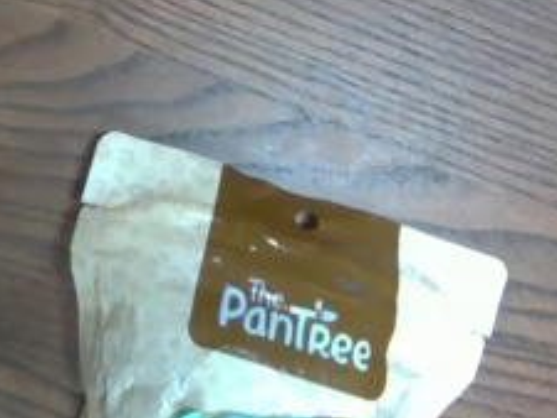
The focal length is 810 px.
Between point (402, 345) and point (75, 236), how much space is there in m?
0.115

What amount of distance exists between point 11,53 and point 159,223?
83 mm

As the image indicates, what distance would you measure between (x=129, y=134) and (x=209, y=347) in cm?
8.3

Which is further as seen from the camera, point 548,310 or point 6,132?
point 548,310

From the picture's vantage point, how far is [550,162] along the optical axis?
317 millimetres

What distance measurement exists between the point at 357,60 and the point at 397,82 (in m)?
0.016

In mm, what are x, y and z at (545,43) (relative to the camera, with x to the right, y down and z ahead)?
(92, -59, 315)

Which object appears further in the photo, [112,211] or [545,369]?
[545,369]

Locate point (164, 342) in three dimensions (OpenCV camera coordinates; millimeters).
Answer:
(-36, 42, 249)

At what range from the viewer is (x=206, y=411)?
249mm

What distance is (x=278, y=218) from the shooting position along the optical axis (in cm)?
27.8

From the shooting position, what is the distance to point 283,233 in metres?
0.276

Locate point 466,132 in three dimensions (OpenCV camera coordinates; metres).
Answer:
(0.064, -0.027, 0.310)

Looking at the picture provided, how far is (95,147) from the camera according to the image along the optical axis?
0.281 meters

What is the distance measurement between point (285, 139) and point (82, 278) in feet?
0.292

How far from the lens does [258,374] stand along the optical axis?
0.840ft

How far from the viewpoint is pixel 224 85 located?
0.291m

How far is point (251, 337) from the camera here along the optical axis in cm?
25.8

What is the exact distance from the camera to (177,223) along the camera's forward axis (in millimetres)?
264

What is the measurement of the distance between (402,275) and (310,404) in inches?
2.32

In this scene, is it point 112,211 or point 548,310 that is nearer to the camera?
point 112,211
